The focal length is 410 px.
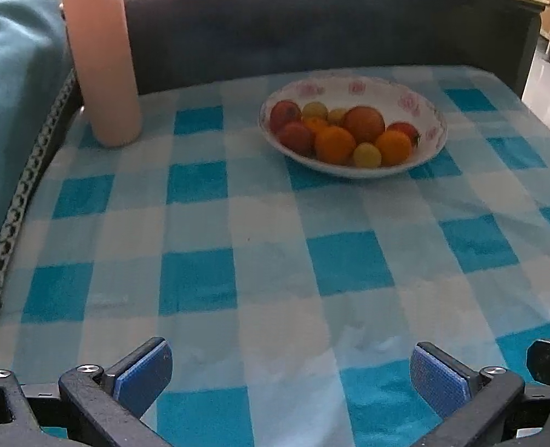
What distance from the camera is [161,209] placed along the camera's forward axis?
1.137ft

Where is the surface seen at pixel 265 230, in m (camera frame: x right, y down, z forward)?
(-0.008, 0.006, 0.326)

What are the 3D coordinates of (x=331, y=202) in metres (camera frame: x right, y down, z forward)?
(0.048, -0.018, 0.346)

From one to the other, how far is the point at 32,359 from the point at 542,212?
1.451 ft

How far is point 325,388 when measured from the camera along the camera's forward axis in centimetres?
22.9

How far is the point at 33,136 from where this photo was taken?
14.27 inches

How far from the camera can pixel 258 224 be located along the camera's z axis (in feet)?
1.083

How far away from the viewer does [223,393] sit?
22.9cm

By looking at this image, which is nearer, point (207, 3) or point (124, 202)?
point (124, 202)

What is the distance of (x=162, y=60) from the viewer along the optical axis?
0.474 metres

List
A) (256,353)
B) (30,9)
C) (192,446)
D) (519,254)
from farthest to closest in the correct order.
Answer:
(30,9)
(519,254)
(256,353)
(192,446)

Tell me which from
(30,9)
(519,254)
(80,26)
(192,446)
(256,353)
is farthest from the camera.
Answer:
(30,9)

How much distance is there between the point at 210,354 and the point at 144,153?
0.243m

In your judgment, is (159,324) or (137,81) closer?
(159,324)

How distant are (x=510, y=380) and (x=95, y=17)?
0.400 meters

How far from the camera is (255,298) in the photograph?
27.9 centimetres

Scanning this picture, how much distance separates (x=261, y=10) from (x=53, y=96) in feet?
0.859

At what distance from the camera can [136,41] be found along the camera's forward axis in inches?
17.64

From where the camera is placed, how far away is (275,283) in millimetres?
288

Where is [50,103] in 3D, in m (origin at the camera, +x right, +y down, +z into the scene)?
(-0.255, -0.139, 0.402)

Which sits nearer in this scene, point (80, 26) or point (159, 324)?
point (159, 324)

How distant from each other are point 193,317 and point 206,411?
0.068 metres

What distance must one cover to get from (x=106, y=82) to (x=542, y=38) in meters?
2.001
